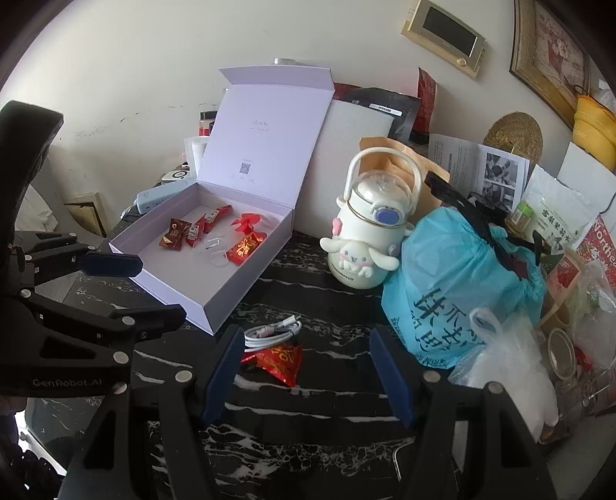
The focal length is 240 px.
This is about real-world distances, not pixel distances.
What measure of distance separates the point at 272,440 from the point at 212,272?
0.245 m

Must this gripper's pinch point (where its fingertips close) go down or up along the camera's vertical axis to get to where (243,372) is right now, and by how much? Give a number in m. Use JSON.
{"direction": "down", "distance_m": 0.084}

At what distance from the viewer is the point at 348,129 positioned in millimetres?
334

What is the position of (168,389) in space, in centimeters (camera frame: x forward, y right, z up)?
(6.3, -4.7, -4.2)

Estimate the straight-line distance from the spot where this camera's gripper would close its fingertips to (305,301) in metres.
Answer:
0.197

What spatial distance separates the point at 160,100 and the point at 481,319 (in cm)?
84.5

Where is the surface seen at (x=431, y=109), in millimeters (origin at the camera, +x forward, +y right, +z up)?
(434, 312, 394)

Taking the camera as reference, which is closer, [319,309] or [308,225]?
[319,309]

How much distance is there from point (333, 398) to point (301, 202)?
0.303 m

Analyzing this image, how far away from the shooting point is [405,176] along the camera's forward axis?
0.969 ft

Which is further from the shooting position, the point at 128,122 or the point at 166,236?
the point at 128,122

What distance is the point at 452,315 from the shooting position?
19.4 cm

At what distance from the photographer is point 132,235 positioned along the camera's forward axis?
1.041 ft

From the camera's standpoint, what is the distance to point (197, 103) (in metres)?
0.486

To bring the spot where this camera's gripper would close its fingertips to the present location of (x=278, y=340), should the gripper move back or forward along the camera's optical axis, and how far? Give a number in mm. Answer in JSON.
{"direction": "forward", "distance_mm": 106}

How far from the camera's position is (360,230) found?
27.6 centimetres

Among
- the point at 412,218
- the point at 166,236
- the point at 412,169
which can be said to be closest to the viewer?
the point at 412,169

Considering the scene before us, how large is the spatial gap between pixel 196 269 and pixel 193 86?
1.723 ft

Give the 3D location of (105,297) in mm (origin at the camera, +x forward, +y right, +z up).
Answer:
(272, -319, -50)

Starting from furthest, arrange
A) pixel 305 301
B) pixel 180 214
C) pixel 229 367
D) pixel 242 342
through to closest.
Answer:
pixel 180 214 > pixel 305 301 > pixel 242 342 > pixel 229 367

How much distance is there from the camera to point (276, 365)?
227 mm

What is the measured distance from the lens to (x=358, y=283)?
1.078ft

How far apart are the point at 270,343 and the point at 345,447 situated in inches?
5.56

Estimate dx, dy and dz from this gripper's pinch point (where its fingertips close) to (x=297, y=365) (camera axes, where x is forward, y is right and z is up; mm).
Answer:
(110, -11, -70)

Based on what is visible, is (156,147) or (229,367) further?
(156,147)

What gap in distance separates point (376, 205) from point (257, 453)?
0.957ft

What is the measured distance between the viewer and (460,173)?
40.9 centimetres
